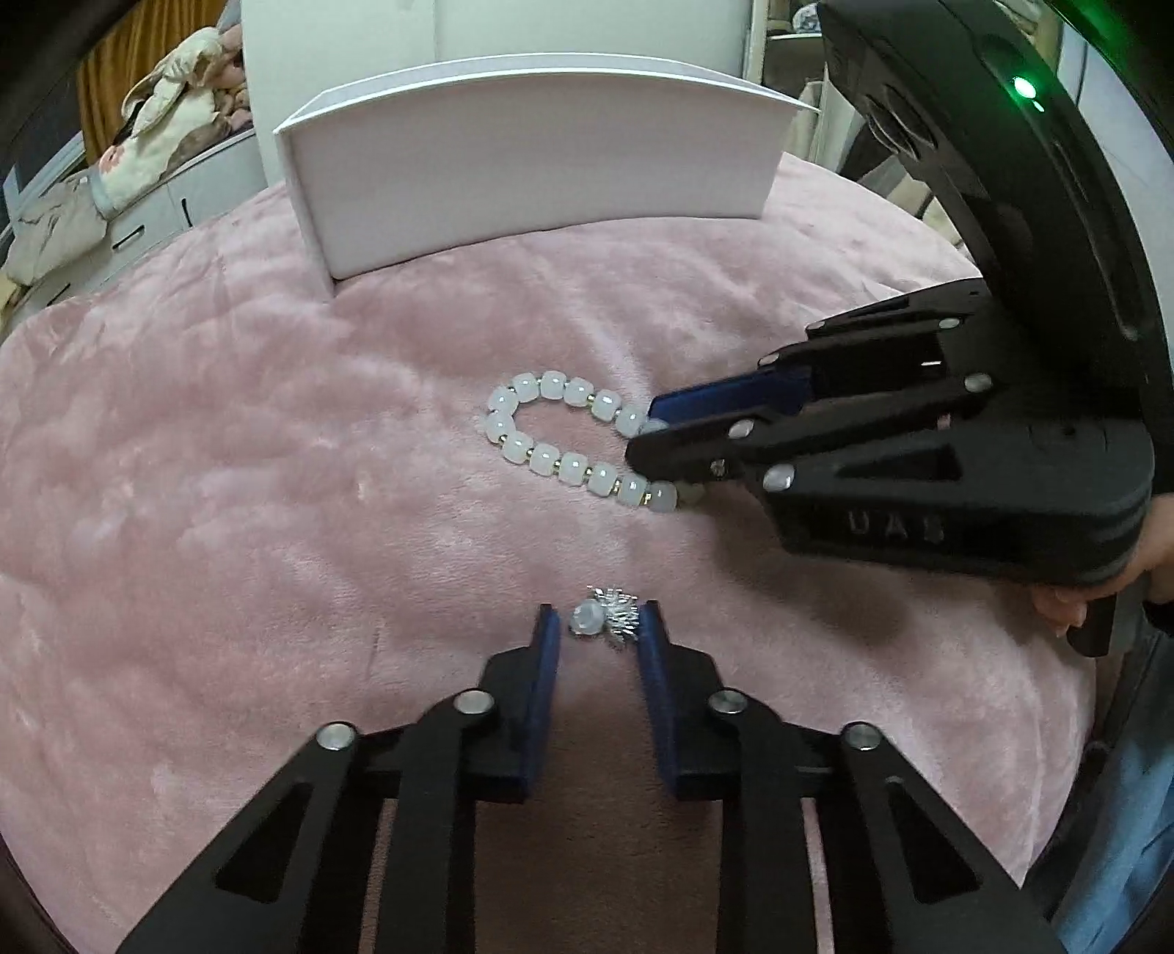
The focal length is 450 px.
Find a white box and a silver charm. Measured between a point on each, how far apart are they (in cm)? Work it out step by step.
White box: at (434, 157), depth ≈ 15.3 cm
Silver charm: at (613, 614), depth ≈ 11.6 cm
Offset across the image ≈ 20.5 cm
Depth offset = 15.3 - 11.6 = 3.7 cm
Distance = sqrt(offset across the image^2 + depth offset^2) = sqrt(20.5^2 + 3.7^2) = 20.8 cm
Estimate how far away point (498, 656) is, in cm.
9.6
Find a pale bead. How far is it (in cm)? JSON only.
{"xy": [523, 382], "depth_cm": 15.8}
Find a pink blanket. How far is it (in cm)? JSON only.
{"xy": [263, 525], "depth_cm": 12.1}
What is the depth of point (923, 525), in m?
0.063
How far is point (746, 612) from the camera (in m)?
0.119
